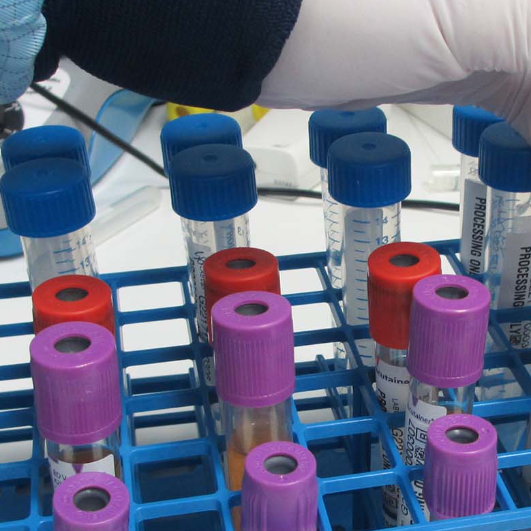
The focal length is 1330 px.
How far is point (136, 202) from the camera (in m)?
0.608
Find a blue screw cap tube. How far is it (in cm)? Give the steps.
Position in the image: (366, 210)
Opposite edges: (358, 359), (371, 132)
Size in pixels = √((371 − 358)² + (359 − 132)²) = 227 px
Real size ≈ 6.9 cm
Distance = focal length × real size ÷ size in pixels = 1330 × 6.9 ÷ 227 = 40.4 cm
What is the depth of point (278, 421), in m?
0.364
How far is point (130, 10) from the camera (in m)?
0.329
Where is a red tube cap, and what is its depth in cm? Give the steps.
Position in the image: (396, 289)
Opposite edges: (380, 343), (409, 242)
Size in pixels = √((409 − 380)² + (343 − 242)²) = 105 px
Real size ≈ 2.9 cm
Distance = focal length × real size ÷ size in pixels = 1330 × 2.9 ÷ 105 = 36.7 cm
